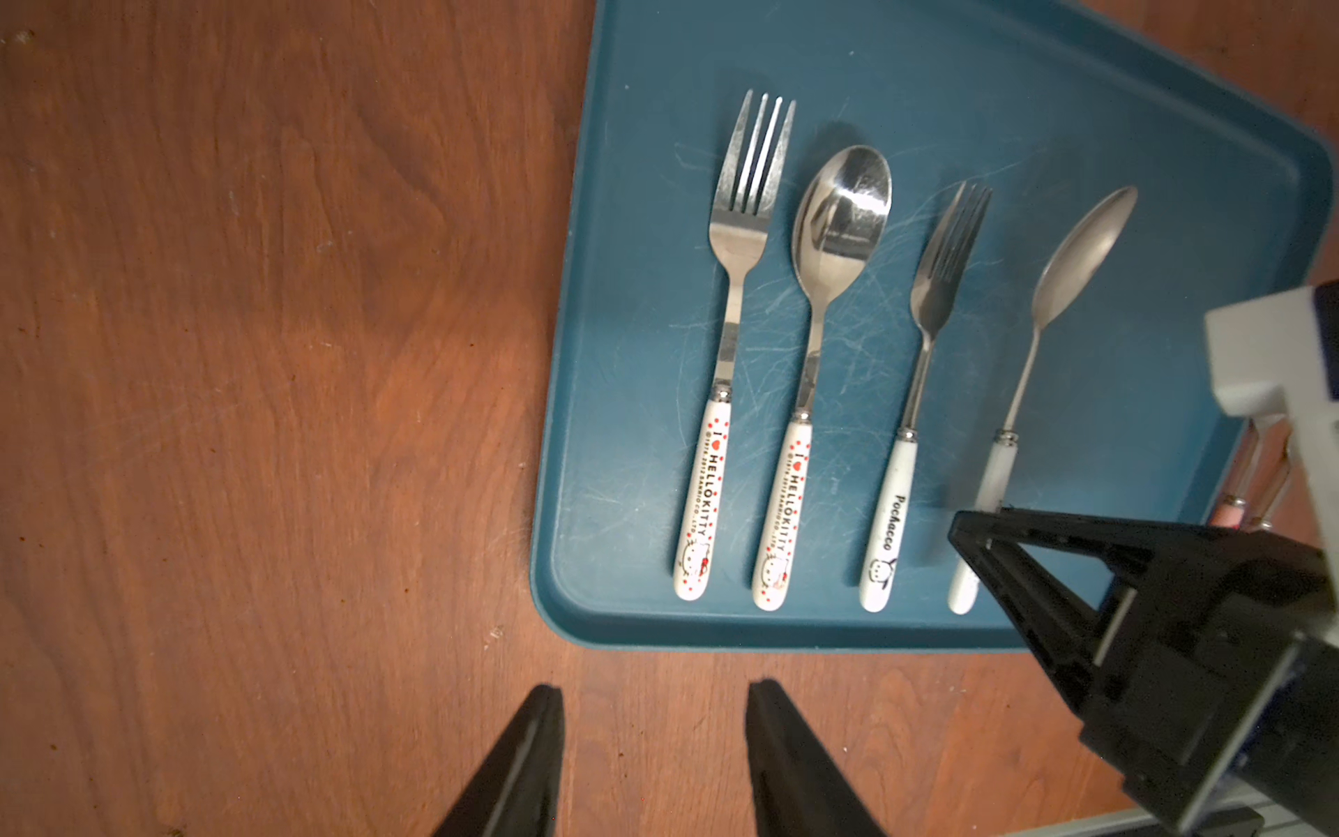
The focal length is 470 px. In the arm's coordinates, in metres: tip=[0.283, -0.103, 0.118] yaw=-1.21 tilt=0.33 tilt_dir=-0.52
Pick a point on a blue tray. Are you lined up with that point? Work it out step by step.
Blue tray: at (1015, 94)
Going straight down, the gripper lands at: (599, 488)
Error right in the picture ~ 0.177 m
Error up in the picture ~ 0.145 m
Picture right, in the arm's axes = (cos(yaw), sin(yaw)) = (cos(-1.21), sin(-1.21)) = (0.353, -0.936)
Picture up, in the arm's axes = (-sin(yaw), cos(yaw)) = (0.936, 0.353)
Move = error right * picture right + error up * picture up = 0.177 * (0.353, -0.936) + 0.145 * (0.936, 0.353) = (0.198, -0.114) m
Target = tip + move = (0.283, -0.103) + (0.198, -0.114) = (0.481, -0.217) m
Length of the move = sqrt(0.198**2 + (-0.114)**2) = 0.228 m
Lined up (within 0.02 m)? 0.228 >= 0.02, so no
